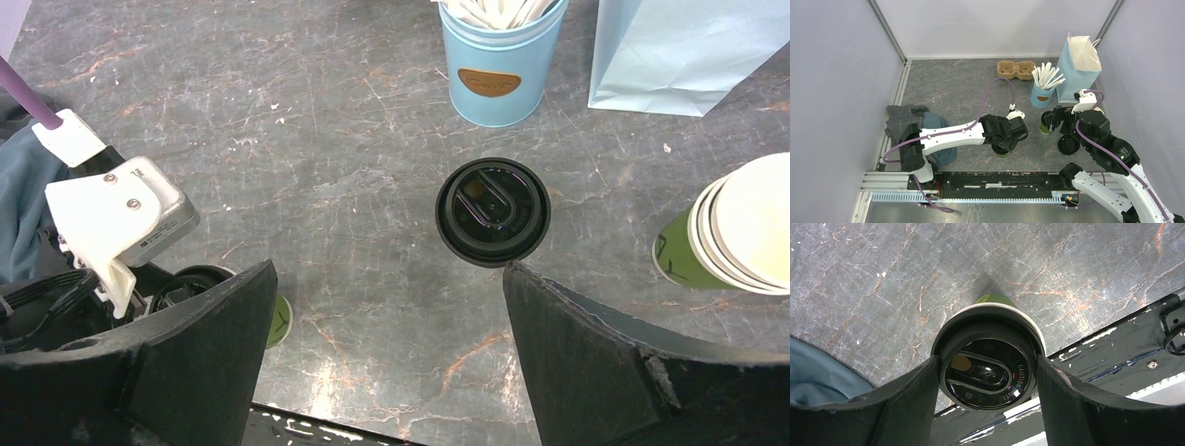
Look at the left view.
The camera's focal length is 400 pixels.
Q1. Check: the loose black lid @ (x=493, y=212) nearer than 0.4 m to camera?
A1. Yes.

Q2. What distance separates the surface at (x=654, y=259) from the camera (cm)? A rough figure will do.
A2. About 38 cm.

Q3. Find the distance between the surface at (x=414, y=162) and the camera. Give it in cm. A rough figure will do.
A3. About 46 cm.

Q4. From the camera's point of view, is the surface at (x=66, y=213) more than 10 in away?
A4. No.

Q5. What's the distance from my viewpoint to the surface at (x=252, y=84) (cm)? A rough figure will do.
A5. About 53 cm.

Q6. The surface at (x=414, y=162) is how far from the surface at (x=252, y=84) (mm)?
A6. About 252 mm.

